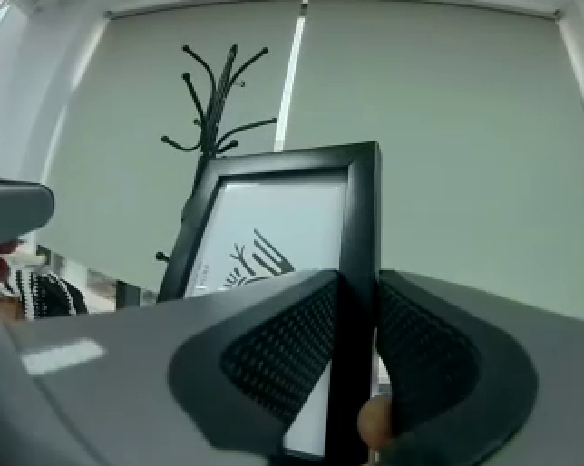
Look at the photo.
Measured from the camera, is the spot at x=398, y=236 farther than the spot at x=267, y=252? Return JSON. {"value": true}
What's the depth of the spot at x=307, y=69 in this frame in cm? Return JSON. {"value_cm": 127}
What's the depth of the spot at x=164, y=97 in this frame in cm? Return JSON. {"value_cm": 150}
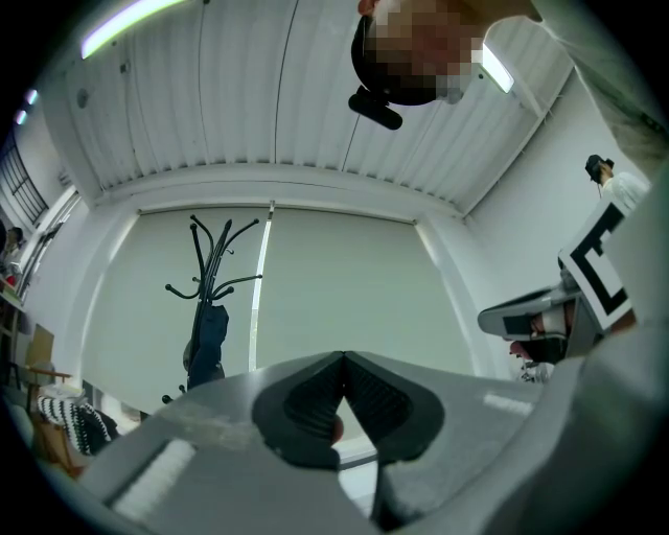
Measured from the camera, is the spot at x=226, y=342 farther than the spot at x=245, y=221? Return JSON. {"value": false}
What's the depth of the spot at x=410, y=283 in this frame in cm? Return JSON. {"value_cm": 134}
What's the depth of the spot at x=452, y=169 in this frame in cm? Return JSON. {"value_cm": 152}
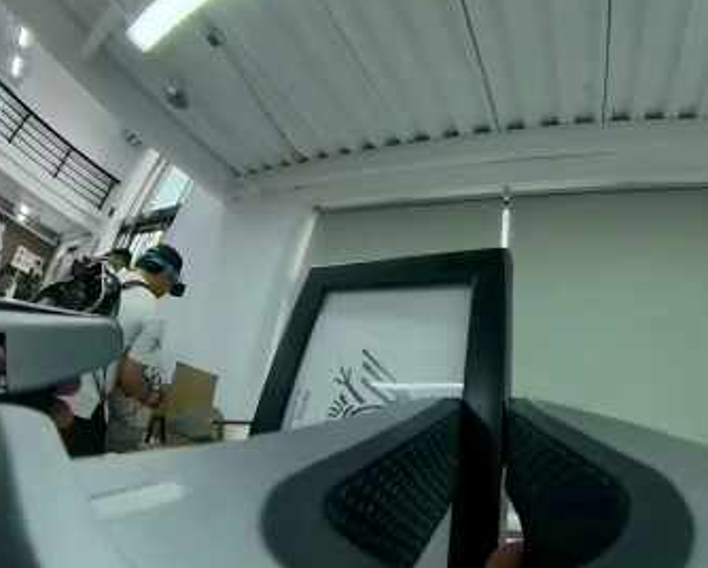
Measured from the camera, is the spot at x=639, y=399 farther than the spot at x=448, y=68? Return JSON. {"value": false}
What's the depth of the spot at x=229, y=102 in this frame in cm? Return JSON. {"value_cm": 246}
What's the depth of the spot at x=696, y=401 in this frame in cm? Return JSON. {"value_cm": 95}
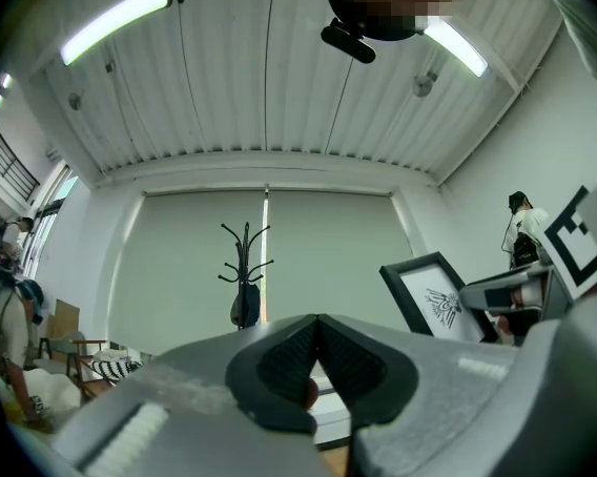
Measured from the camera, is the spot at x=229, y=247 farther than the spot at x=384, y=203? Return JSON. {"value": false}
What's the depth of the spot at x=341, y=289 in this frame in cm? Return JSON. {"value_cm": 140}
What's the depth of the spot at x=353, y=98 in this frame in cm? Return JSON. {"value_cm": 117}
